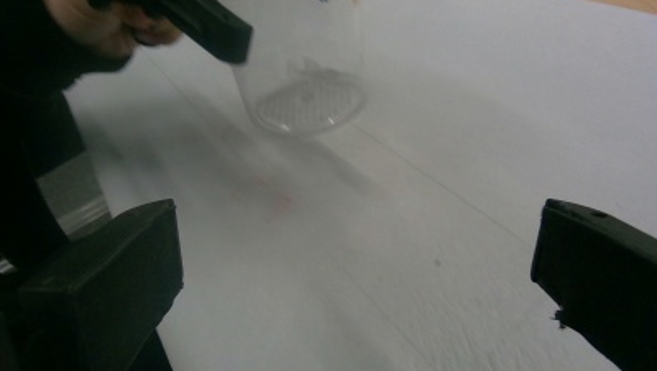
Judging by eye, point <395, 329> is 7.6 in from the camera.
The picture puts point <78, 260> at a depth of 2.4 in.
From the viewpoint of this photo, point <211, 304> is 8.6 in away.
The camera sees point <211, 201> at a depth of 10.9 in.
Point <603, 120> lies at roughly 10.7 in from the camera.
